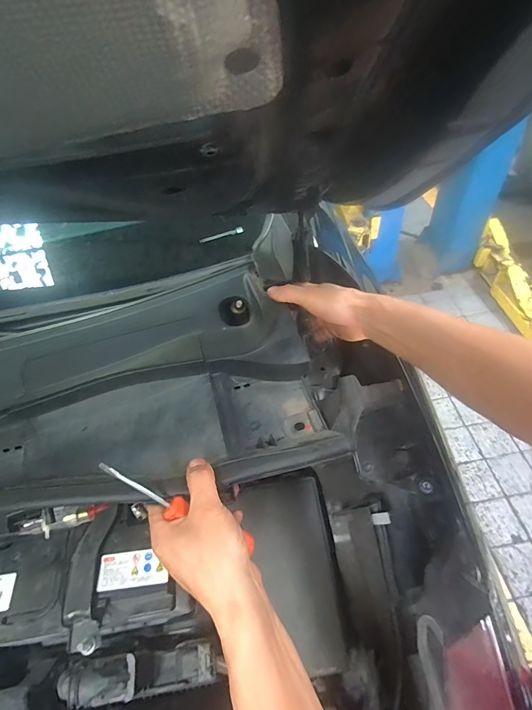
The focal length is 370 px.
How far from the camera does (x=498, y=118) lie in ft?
0.76

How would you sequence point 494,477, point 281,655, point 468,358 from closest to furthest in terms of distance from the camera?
point 281,655 → point 468,358 → point 494,477

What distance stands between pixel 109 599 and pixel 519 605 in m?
1.36

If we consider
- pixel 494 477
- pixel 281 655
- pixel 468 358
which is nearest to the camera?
pixel 281 655

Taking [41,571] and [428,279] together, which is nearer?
[41,571]

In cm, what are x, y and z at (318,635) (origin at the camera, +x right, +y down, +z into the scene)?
(6.5, 34.5, 45.3)

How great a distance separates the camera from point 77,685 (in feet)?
1.49

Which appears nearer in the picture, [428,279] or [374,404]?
[374,404]

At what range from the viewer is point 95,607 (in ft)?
1.49

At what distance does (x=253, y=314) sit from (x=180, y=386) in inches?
6.21

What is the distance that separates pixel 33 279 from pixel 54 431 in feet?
4.75

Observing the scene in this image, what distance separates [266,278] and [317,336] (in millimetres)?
124

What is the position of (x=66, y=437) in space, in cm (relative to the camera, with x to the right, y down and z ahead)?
(-25.4, 10.5, 46.9)

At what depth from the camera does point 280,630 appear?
311mm

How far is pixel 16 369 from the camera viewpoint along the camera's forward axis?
19.15 inches

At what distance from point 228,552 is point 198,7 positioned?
34.2 cm

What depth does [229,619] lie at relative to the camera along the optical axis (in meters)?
0.29

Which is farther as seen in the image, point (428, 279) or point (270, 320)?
point (428, 279)

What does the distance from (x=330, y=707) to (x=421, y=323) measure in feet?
1.77

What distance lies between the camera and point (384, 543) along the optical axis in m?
0.55

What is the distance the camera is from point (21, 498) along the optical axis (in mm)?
379

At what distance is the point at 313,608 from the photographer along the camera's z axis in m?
0.46

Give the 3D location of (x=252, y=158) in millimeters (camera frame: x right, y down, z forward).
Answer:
(-11, -161, 304)
